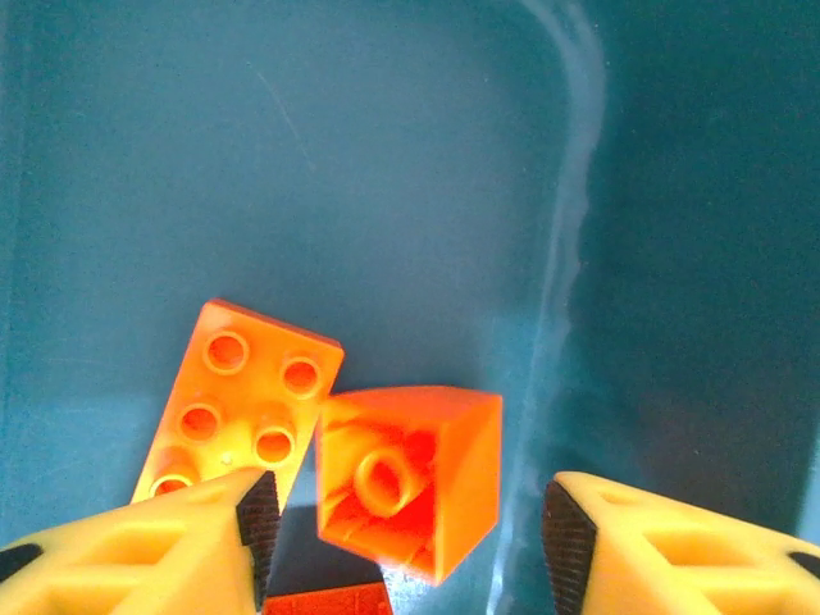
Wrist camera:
**Does the distance from the fingertips to the teal tray at [385, 154], in a straight line, come to at most 10 centimeters?
1. No 2. Yes**
2

**Looking at the picture, is the teal tray at [385, 154] down or up from the orange brick at [410, 477]? Just say which.
1. up 2. down**
1

